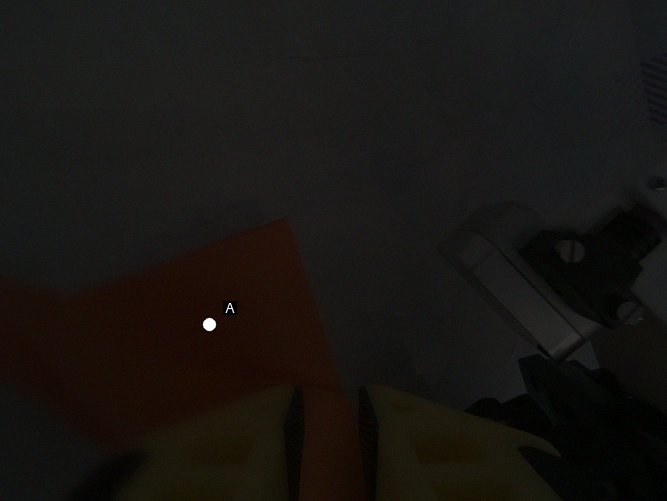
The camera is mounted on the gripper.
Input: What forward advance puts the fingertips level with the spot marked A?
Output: 0.021 meters
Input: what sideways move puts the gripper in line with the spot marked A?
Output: Left by 0.032 meters
